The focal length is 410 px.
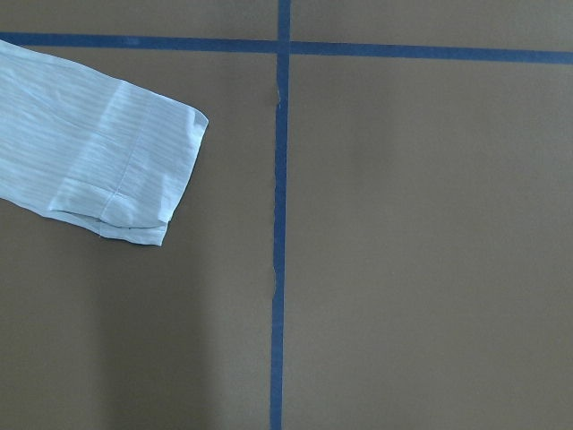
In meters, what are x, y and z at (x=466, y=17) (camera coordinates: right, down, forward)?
(0.147, -0.162, 0.340)

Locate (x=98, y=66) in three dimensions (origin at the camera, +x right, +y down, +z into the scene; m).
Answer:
(-0.151, -0.117, 0.330)

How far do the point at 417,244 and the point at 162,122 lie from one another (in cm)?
23.2

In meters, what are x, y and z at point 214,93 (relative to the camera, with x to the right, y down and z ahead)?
(-0.059, -0.097, 0.334)

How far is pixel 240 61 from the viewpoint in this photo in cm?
33.4

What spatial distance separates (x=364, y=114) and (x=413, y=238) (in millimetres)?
111

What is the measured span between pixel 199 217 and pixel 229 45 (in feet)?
0.462

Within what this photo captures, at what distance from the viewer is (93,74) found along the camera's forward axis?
32.9 cm

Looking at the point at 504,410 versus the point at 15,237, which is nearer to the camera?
the point at 15,237

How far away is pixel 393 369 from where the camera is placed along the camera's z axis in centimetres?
35.2

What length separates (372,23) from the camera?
0.337 metres

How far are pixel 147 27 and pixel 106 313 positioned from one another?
0.233 meters

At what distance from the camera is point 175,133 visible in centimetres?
33.1

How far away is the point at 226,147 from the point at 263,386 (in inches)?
7.93

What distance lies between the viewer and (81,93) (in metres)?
0.329

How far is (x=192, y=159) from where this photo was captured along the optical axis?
333mm

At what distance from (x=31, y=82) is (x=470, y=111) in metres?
0.356

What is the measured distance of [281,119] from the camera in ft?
1.108

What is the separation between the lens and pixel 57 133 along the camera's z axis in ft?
1.078

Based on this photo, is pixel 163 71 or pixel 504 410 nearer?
pixel 163 71
